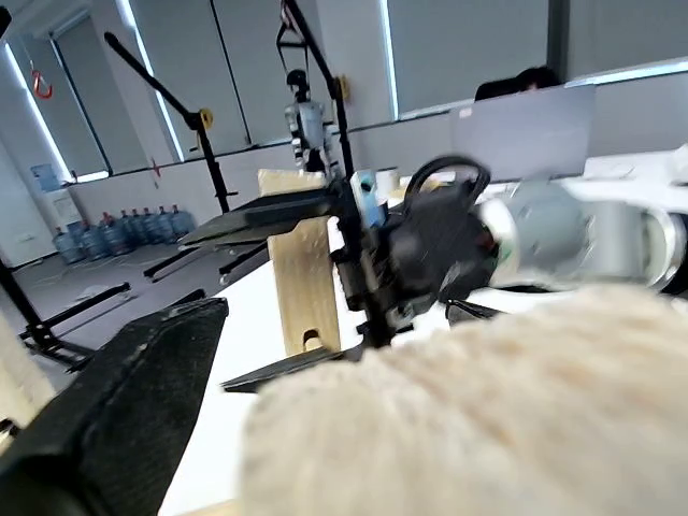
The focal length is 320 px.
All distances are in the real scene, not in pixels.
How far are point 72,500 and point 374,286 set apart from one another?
15.8cm

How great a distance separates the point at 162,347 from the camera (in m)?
0.07

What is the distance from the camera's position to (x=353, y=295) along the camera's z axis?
200mm

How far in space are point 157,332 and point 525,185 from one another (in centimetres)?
22.2

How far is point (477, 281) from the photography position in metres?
0.19

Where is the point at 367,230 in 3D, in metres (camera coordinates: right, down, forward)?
(0.013, -0.029, 0.183)

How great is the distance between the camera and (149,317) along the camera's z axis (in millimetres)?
73

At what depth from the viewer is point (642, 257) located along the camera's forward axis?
0.20 m

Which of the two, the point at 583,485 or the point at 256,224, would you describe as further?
the point at 256,224

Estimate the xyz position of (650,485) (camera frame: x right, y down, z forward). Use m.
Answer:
(0.053, 0.035, 0.055)

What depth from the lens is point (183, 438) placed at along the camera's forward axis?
2.77 inches

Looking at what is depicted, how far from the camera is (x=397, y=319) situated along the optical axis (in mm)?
196

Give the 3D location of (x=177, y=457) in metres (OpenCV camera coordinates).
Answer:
(-0.034, 0.036, 0.067)

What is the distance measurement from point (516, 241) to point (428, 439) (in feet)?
0.50

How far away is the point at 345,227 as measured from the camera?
184 millimetres

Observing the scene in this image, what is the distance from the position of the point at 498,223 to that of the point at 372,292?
0.08 metres

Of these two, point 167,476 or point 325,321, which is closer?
point 167,476

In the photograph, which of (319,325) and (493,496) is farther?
(319,325)

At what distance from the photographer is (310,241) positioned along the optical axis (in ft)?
0.66

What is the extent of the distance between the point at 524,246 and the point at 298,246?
13.5cm

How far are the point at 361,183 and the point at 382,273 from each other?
52mm
